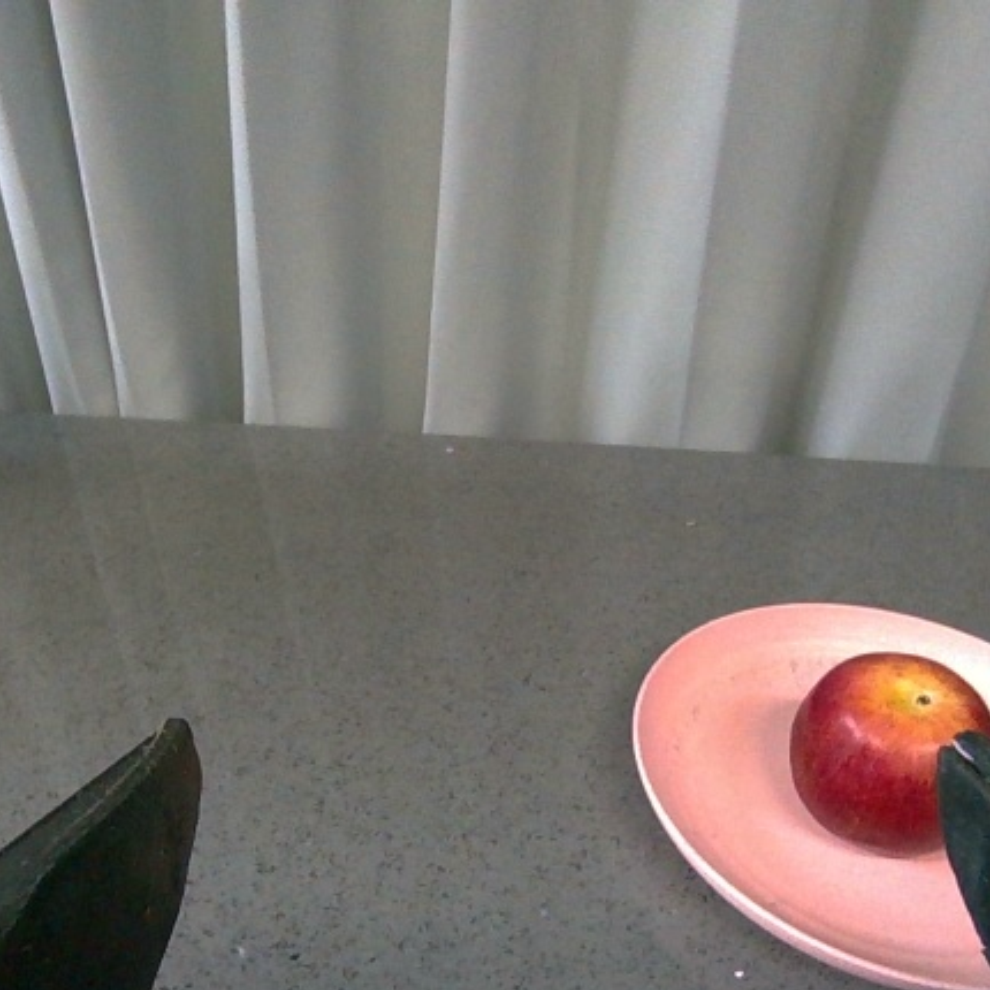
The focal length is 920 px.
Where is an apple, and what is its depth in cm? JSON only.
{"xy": [873, 724], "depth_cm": 35.6}
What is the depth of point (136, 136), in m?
0.646
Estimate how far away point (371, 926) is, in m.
0.357
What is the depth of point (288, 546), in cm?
60.8
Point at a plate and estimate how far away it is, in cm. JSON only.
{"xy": [786, 880], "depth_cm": 37.1}
